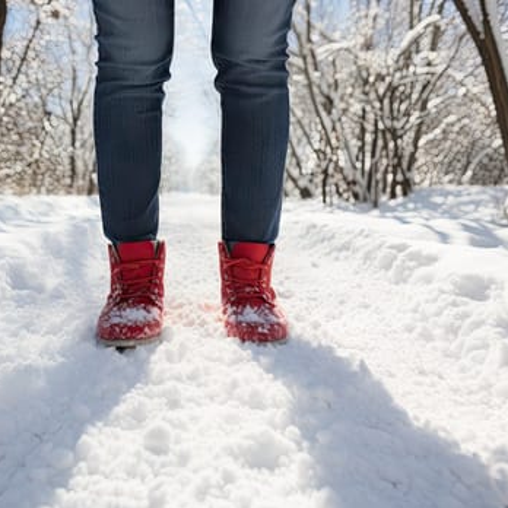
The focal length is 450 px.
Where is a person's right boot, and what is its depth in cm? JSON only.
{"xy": [133, 295], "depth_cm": 75.8}
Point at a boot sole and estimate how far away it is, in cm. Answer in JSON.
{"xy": [127, 342], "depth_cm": 68.7}
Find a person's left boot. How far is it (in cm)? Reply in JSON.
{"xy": [250, 294], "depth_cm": 77.7}
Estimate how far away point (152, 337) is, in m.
0.70
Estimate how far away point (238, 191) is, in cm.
78.0
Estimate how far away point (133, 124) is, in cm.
74.0
